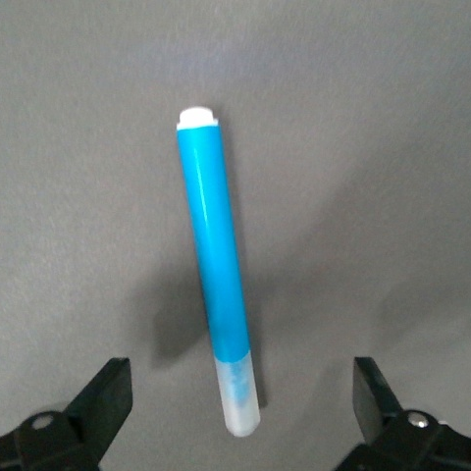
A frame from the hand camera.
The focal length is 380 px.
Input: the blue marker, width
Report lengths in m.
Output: 0.015 m
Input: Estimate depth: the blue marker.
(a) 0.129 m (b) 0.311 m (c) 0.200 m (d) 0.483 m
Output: a
